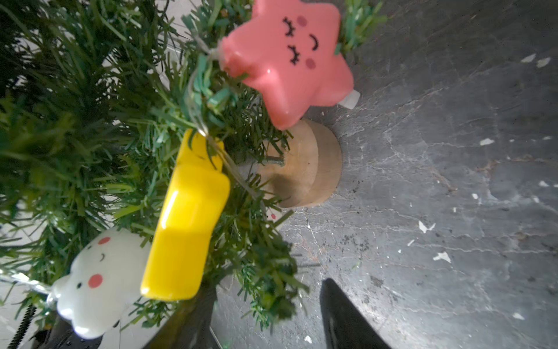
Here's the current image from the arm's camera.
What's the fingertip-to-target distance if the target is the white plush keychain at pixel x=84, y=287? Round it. around 15 centimeters
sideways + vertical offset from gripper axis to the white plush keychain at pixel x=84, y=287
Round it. 14 centimeters to the left, 5 centimeters down
